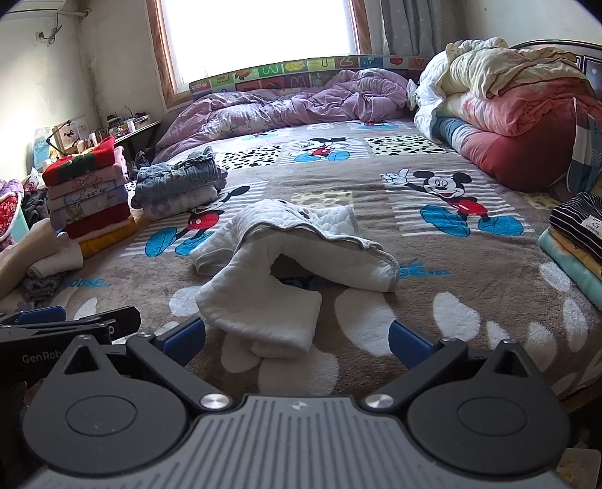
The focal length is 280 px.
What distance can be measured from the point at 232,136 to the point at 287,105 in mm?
366

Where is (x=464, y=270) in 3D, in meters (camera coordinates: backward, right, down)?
(-0.373, 0.252, 0.025)

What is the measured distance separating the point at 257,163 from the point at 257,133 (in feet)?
1.99

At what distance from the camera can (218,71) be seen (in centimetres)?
166.1

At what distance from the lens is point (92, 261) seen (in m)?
0.55

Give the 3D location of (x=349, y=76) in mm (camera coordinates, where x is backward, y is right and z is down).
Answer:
(-1504, 325, -1128)

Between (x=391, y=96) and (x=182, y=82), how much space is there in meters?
1.51

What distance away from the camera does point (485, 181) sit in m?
0.61

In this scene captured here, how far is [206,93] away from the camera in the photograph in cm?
168.2

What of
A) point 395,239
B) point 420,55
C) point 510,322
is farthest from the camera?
point 420,55

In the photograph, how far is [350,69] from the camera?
1.55 metres

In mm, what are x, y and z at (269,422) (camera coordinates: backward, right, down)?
(-50, -6, 34)

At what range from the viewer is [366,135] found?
1.09 m

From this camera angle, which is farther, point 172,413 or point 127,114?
point 127,114

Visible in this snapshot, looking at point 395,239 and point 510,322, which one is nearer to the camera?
point 510,322

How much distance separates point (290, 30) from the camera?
149.6cm

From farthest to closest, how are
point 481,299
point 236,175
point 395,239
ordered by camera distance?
point 236,175 > point 395,239 > point 481,299

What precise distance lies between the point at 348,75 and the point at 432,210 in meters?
1.44

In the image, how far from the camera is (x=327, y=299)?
0.38 meters

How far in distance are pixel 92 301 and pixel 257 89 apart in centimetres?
173.8

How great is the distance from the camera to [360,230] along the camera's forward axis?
503mm

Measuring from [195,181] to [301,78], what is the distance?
1.42m

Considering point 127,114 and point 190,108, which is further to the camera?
point 127,114
